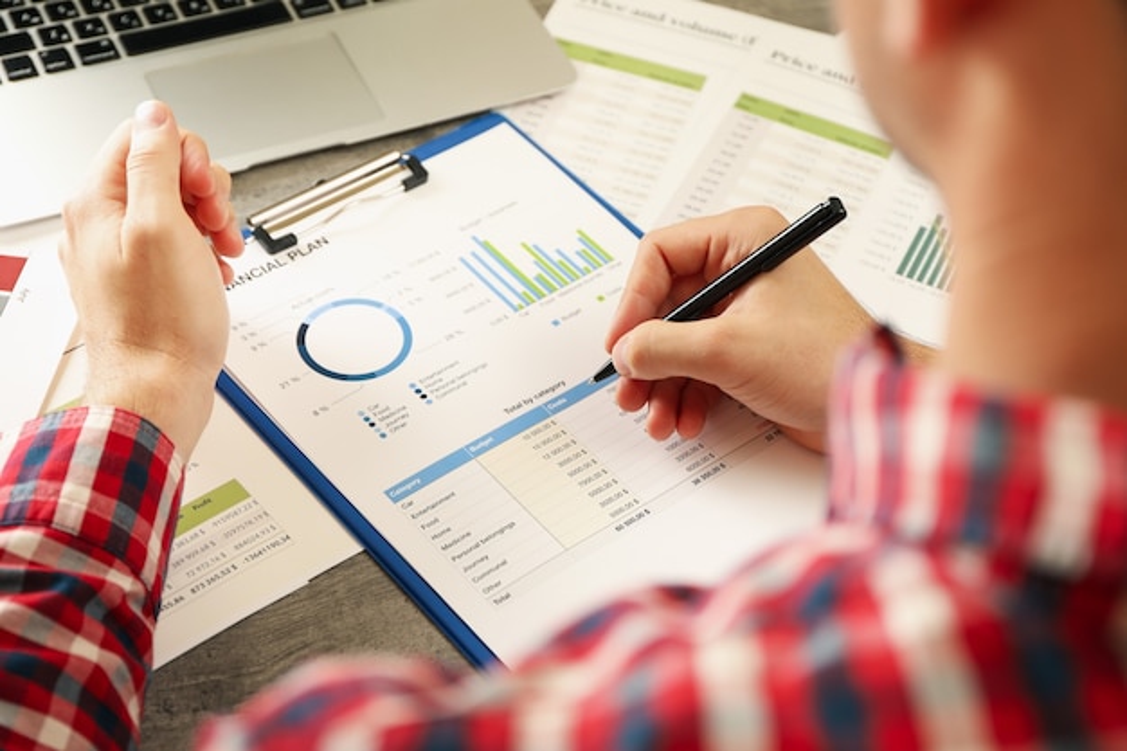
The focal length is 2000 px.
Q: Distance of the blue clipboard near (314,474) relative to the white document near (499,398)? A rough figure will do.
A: 88 mm
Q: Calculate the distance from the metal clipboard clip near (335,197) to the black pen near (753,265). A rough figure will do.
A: 206 mm
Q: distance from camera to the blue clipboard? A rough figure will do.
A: 840 mm
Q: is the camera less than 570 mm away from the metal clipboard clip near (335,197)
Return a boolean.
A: false
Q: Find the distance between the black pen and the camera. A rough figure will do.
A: 863 mm
